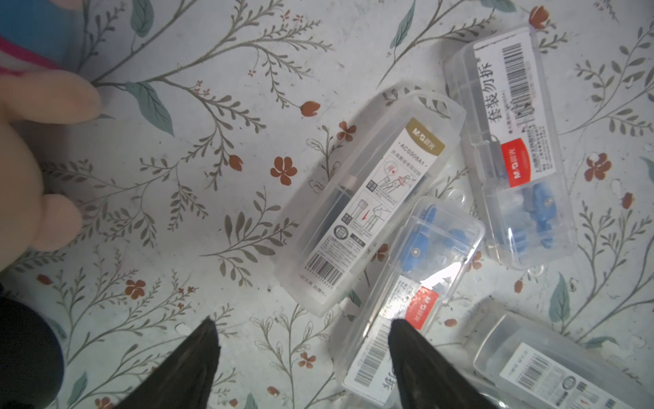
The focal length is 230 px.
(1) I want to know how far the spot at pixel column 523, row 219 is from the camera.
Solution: Maybe 0.135 m.
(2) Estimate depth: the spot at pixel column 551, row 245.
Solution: 0.135 m from the camera.
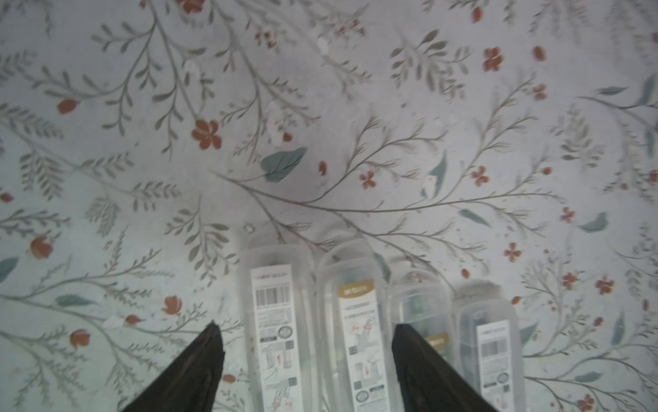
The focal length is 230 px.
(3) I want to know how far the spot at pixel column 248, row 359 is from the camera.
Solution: Maybe 0.154 m.
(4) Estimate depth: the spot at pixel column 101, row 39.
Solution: 0.129 m from the camera.
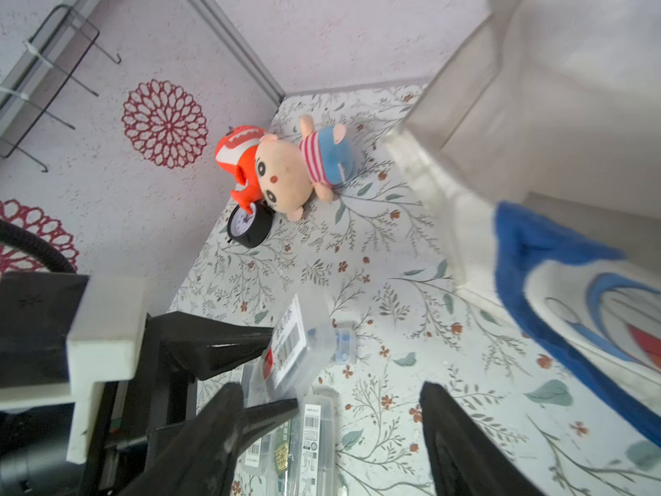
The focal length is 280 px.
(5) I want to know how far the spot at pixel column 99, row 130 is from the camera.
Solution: Maybe 0.538 m.
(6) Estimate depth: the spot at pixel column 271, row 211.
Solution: 0.559 m from the camera.
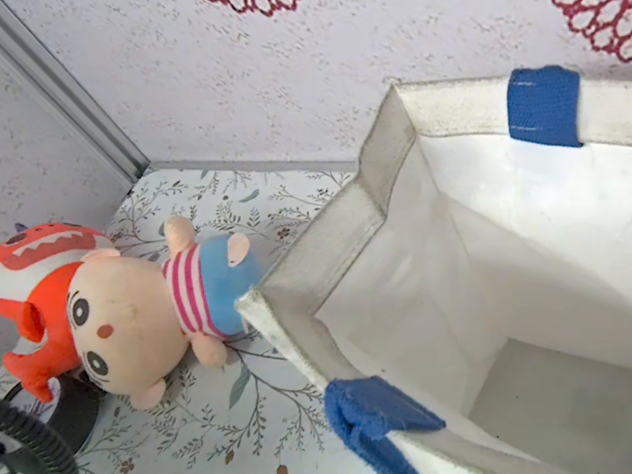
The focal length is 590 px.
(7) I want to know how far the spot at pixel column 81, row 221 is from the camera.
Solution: Maybe 0.923 m.
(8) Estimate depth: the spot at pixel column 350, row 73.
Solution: 0.618 m from the camera.
